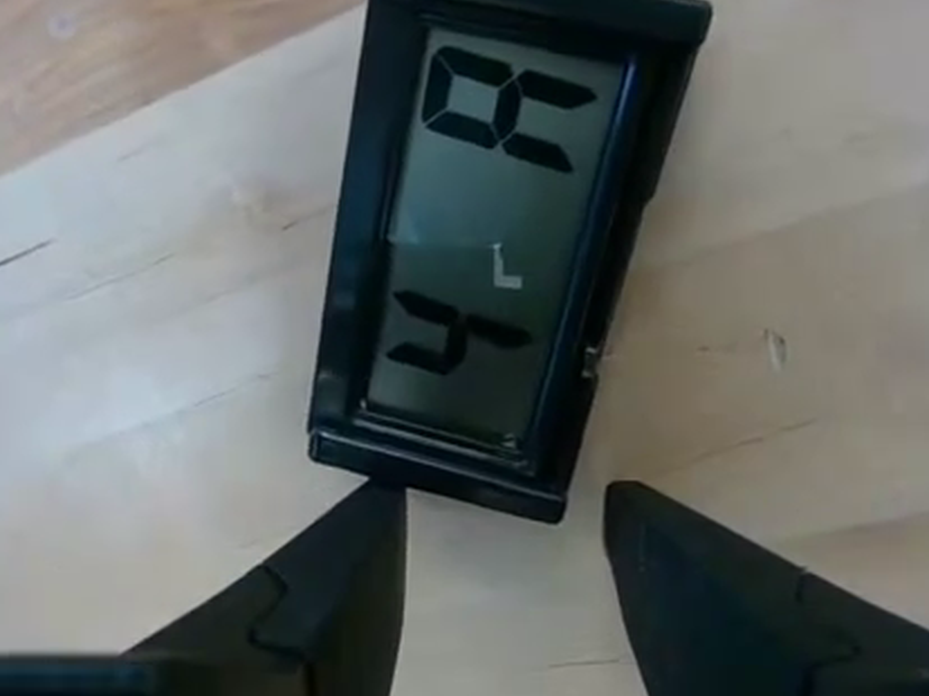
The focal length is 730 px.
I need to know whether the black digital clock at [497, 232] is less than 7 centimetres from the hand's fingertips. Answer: yes
